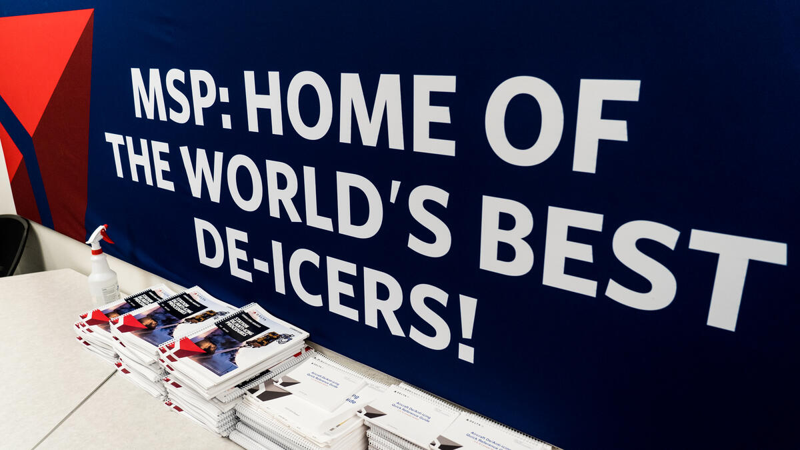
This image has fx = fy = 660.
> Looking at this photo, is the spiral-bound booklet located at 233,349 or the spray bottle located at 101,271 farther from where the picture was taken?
the spray bottle
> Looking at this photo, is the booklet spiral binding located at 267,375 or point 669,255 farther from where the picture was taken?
the booklet spiral binding located at 267,375
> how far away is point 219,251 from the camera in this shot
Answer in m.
Roughly 1.777 meters from the viewpoint.
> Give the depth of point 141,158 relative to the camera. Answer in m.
1.911 meters or so.
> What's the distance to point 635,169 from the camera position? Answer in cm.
It's 108.0 centimeters away.
